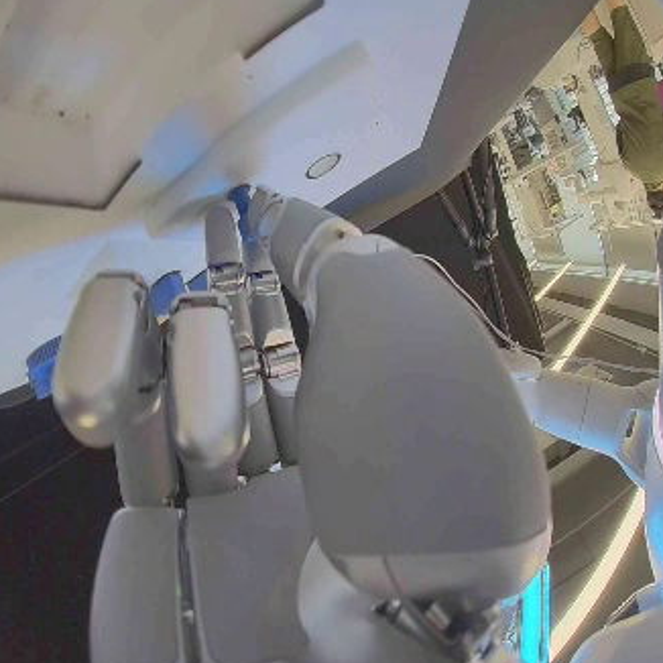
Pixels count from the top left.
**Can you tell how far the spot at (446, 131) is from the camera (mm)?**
Maybe 213 mm.

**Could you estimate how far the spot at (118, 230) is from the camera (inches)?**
Somewhere near 3.6 in.

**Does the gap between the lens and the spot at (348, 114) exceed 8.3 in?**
nope

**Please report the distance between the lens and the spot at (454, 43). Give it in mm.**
The spot at (454, 43) sits about 92 mm away.

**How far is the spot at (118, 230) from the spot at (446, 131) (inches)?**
It comes to 10.1 in.

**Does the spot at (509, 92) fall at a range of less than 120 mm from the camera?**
nope

